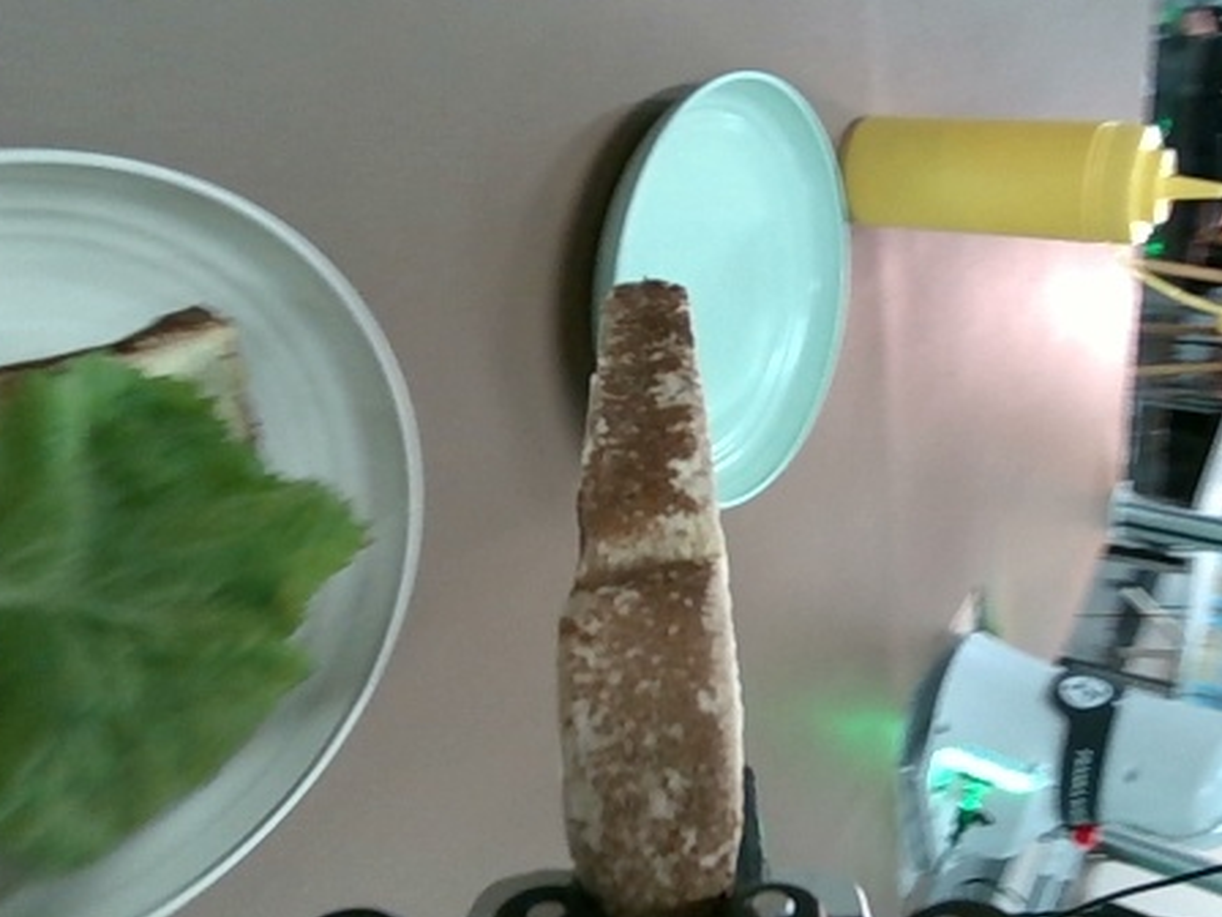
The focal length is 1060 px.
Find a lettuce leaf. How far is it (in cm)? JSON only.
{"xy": [99, 574], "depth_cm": 24.9}
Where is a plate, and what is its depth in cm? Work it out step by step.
Position in the image: (729, 211)
Endpoints: (721, 77), (721, 506)
Size in the image = 506 - 77 = 429 px
Actual size: about 19.9 cm
Depth = focal length * actual size / size in the image = 1060 * 19.9 / 429 = 49.2 cm
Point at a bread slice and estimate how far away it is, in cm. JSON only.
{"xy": [189, 342], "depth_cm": 27.7}
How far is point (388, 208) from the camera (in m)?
0.35
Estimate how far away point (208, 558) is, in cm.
27.3
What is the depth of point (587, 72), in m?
0.42
